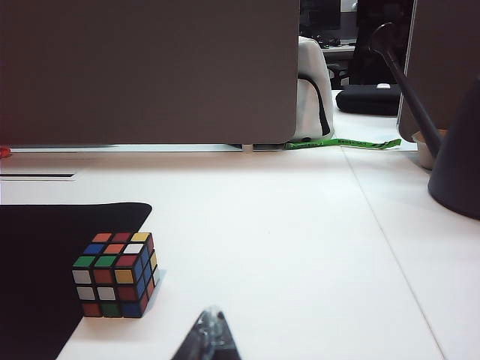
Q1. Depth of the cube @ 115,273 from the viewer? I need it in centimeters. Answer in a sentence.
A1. From the viewpoint of this photo, the cube @ 115,273 is 30.2 cm away.

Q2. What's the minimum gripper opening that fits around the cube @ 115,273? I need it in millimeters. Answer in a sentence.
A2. In reality, the cube @ 115,273 is 86 mm wide.

